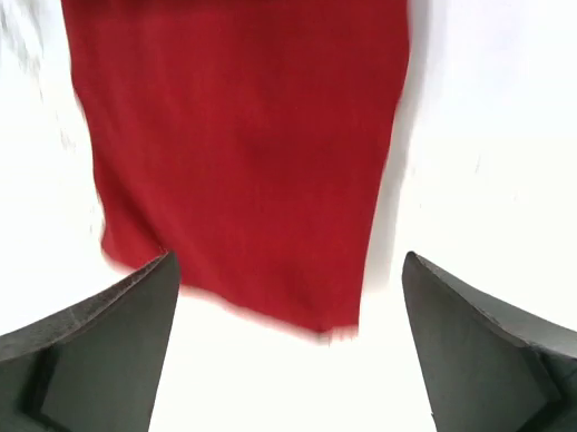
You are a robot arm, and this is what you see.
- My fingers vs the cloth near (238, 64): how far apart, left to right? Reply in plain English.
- 2.9 cm to the left or so.
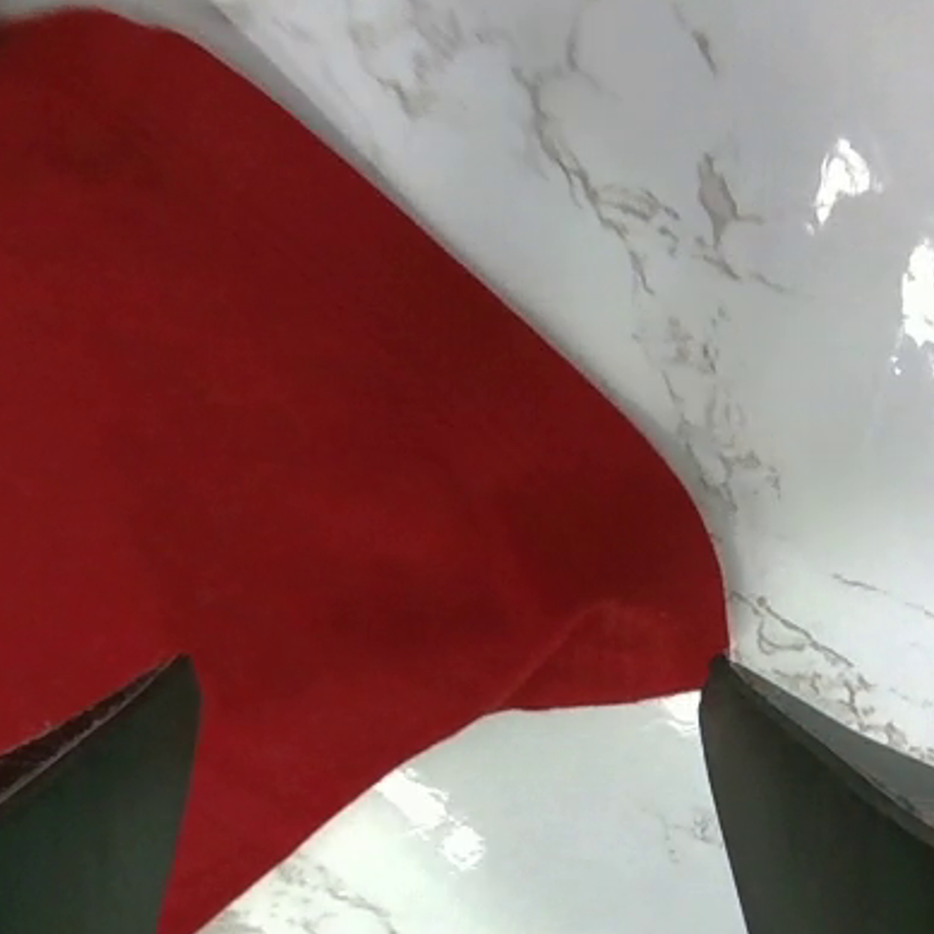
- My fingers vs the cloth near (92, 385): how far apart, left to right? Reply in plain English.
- 7.3 cm to the left or so.
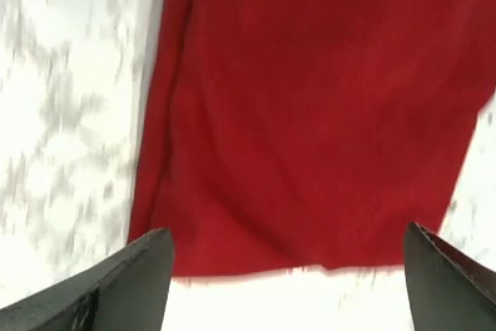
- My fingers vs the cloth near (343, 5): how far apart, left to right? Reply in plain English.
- 3.0 cm to the right or so.
